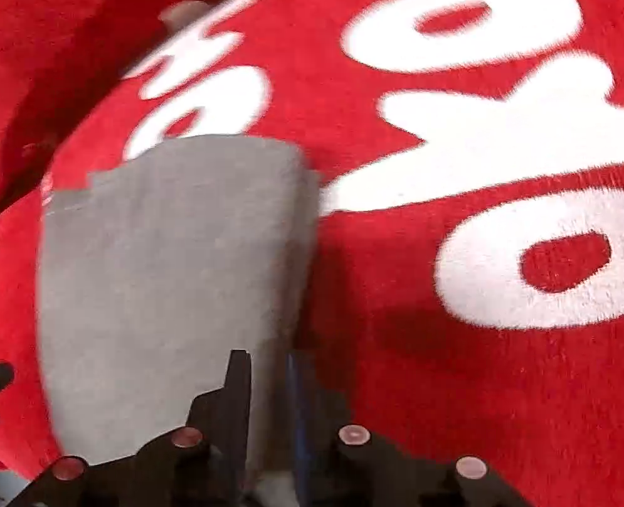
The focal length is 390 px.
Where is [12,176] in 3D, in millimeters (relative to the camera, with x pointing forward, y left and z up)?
(363, 362, 99)

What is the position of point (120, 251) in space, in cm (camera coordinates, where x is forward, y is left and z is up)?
(21.4, 11.5, 0.2)

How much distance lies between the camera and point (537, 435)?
14.0cm

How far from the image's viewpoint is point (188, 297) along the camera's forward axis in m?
0.185

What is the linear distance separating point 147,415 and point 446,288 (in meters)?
0.171

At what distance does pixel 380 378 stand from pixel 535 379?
2.91 inches

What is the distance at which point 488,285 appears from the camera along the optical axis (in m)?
0.159

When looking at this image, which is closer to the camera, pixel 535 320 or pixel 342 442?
pixel 342 442

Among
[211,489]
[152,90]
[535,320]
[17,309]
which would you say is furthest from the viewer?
[17,309]

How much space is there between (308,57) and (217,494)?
0.753ft

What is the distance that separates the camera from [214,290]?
0.180 meters

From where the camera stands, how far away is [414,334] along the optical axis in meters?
0.172

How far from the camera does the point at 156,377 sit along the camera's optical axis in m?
0.189

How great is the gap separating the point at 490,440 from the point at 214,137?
0.204 metres

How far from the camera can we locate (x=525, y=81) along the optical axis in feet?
0.510

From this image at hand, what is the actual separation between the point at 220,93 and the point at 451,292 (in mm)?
197

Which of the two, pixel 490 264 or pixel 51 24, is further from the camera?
pixel 51 24

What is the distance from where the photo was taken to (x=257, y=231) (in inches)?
6.87

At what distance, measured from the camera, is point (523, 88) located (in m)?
0.156

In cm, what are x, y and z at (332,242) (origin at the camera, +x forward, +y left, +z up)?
(19.3, -1.0, 0.5)

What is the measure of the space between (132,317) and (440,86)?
21.0cm

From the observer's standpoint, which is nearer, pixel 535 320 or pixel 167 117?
pixel 535 320

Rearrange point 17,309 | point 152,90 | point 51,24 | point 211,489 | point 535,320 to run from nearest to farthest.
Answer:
point 211,489, point 535,320, point 51,24, point 152,90, point 17,309
